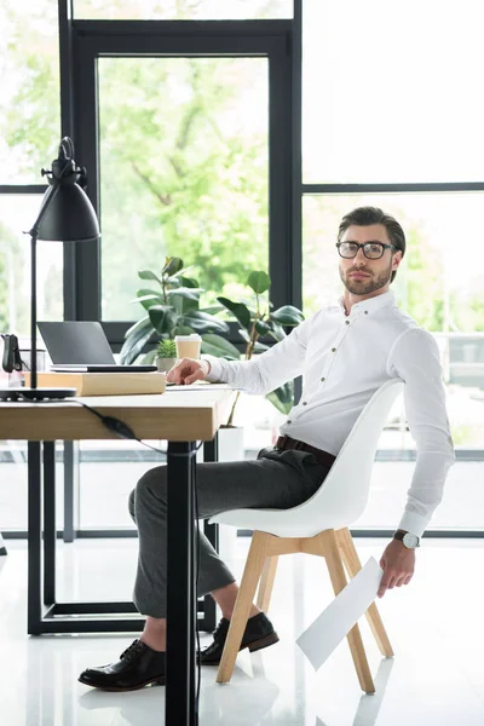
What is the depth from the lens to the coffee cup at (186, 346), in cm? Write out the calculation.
Opposite edges: (174, 341), (202, 341)
Physical size across the view ≈ 8.1 cm
Size in pixels = 202 − 174 = 28 px
Focal length ≈ 940 px
Distance = focal length × physical size ÷ size in pixels = 940 × 8.1 ÷ 28 = 271.9 cm
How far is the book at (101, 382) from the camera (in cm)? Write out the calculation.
Opposite edges: (37, 384), (165, 384)
Physical size across the view ≈ 25.5 cm
Size in pixels = 165 − 37 = 128 px
Distance = focal length × physical size ÷ size in pixels = 940 × 25.5 ÷ 128 = 187.3 cm
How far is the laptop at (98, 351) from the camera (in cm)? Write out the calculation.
Opposite edges: (51, 360), (155, 367)
Physical size across the view ≈ 27.3 cm
Size in pixels = √((155 − 51)² + (367 − 360)²) = 104 px
Distance = focal length × physical size ÷ size in pixels = 940 × 27.3 ÷ 104 = 246.8 cm
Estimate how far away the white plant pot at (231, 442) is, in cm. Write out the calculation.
Opposite edges: (231, 427), (231, 461)
Physical size across the view ≈ 13.5 cm
Size in pixels = 461 − 427 = 34 px
Distance = focal length × physical size ÷ size in pixels = 940 × 13.5 ÷ 34 = 373.2 cm
